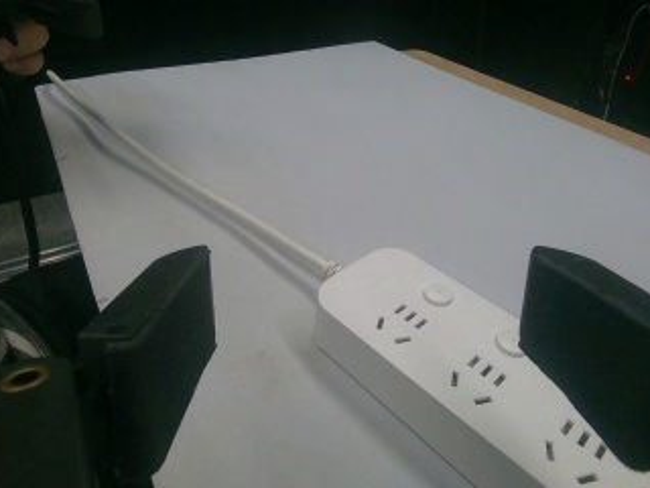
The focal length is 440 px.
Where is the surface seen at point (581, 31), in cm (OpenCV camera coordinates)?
(107.6, -88.9, 185.3)

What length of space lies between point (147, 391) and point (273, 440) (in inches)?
5.64

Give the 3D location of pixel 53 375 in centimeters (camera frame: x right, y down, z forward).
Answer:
(-3.7, 1.8, 5.9)

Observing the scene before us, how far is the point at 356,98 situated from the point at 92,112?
0.929 feet

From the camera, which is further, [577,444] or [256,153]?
[256,153]

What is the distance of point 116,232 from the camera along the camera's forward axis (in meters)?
0.300

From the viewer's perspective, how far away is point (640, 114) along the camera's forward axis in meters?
1.932

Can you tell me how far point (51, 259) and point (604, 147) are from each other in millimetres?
1338

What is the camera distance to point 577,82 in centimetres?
198.6

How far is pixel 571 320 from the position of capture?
0.282 feet

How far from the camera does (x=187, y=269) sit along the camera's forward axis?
0.275 feet

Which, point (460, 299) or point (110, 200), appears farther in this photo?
point (110, 200)

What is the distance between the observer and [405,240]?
1.018 feet

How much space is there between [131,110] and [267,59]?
0.235 m

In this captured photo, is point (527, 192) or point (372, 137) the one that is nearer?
point (527, 192)

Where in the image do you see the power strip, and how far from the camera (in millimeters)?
(456, 360), 192 millimeters

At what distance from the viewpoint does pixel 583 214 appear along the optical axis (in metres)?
0.348

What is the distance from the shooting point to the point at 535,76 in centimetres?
192.3
